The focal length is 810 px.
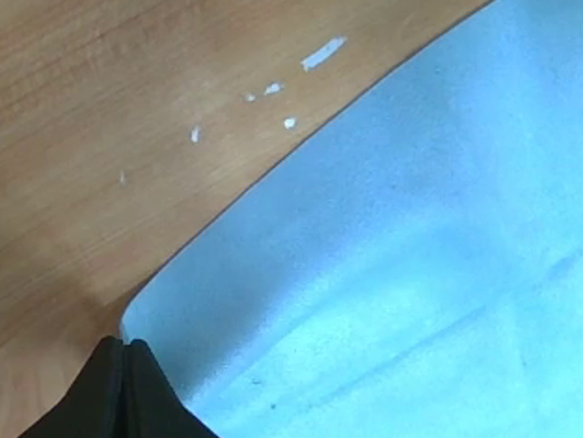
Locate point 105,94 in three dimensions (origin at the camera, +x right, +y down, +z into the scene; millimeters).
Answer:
(-31, -21, 131)

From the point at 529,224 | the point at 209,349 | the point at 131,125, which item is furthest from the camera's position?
the point at 529,224

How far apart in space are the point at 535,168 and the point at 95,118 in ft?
0.317

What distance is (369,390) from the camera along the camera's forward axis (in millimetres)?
190

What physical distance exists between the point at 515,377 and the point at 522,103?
0.238 feet

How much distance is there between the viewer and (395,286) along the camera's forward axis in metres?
0.179

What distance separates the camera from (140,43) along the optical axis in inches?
5.13

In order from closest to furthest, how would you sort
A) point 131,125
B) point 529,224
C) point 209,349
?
point 131,125
point 209,349
point 529,224

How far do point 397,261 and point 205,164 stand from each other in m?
0.052

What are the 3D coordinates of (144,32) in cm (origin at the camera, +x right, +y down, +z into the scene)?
(-2.4, -3.0, 13.0)

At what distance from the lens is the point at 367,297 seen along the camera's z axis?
0.177m

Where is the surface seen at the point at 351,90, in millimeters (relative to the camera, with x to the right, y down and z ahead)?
(10, -23, 153)

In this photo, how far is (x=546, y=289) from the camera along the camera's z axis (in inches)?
7.91

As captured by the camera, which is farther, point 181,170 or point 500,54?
point 500,54

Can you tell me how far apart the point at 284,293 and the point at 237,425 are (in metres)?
0.033

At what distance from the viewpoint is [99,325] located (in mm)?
149

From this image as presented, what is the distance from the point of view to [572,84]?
0.177 m

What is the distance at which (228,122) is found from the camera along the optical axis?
0.472 feet

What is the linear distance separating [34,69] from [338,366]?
0.312ft

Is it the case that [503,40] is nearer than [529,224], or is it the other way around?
[503,40]

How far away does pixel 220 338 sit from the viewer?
16.4 cm

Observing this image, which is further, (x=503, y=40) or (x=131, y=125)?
(x=503, y=40)
